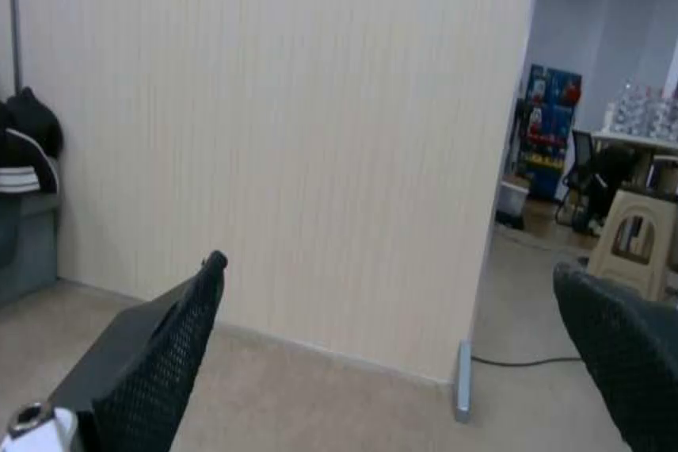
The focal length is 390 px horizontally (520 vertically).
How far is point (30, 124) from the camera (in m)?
1.012
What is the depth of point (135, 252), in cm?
111.2
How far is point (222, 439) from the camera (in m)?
0.750
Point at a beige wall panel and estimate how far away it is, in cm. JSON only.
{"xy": [313, 156], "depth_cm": 99.9}
